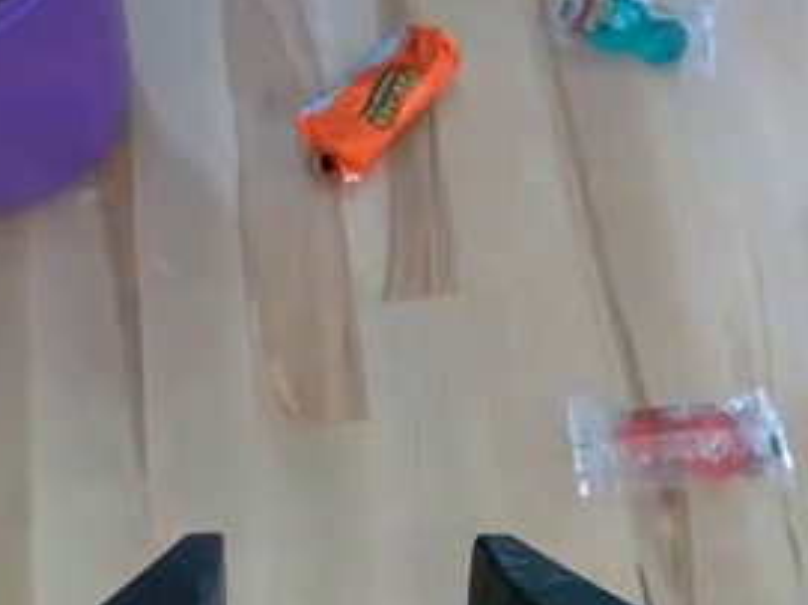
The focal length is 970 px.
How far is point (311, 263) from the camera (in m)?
0.395
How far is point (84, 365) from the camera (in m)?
0.390
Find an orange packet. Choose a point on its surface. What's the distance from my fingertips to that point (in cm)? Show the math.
Where the fingertips would meet: pixel (377, 596), depth ~ 10.9 cm
Orange packet: pixel (362, 114), depth ~ 39.7 cm
Ahead = object depth - fingertip depth = 39.7 - 10.9 = 28.8 cm
Right of the fingertips ~ 2.2 cm
Down from the fingertips ~ -14.8 cm
Distance = sqrt(ahead**2 + right**2 + down**2) = sqrt(28.8**2 + 2.2**2 + (-14.8)**2) = 32.5 cm
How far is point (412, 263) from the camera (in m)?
0.391
